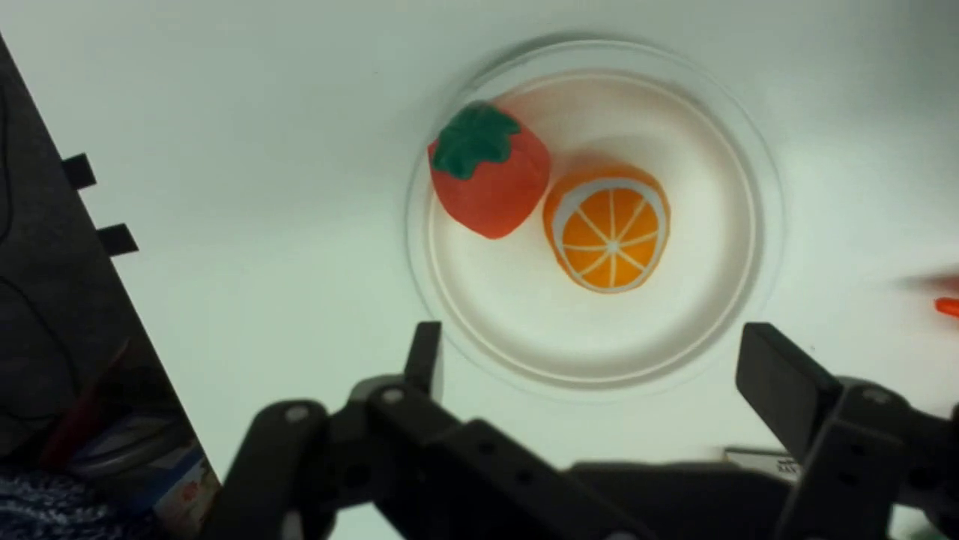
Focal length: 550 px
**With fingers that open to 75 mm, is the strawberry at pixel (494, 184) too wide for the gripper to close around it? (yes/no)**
No

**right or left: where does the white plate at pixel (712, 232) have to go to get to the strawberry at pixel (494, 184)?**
Left

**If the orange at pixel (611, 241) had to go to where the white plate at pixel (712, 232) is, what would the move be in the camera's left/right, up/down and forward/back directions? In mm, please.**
55 mm to the right / 6 mm up / 34 mm forward

